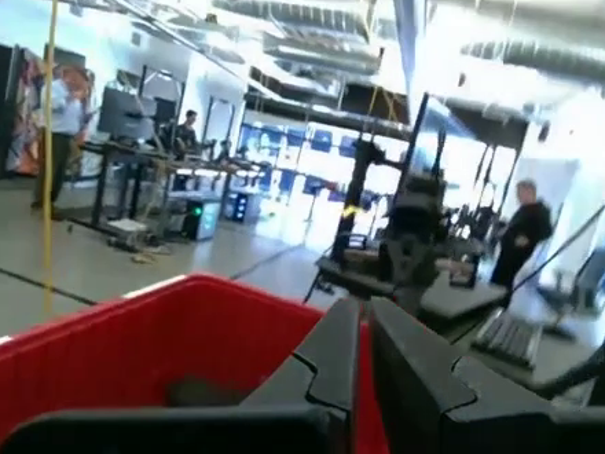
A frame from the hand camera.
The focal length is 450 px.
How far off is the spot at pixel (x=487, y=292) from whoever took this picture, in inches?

~57 in

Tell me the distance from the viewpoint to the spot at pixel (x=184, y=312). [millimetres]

~688 mm

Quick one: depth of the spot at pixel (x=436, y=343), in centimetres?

~8 cm

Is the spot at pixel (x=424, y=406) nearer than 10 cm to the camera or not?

yes

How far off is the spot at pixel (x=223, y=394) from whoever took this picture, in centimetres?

~69 cm

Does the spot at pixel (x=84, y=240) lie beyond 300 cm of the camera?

yes

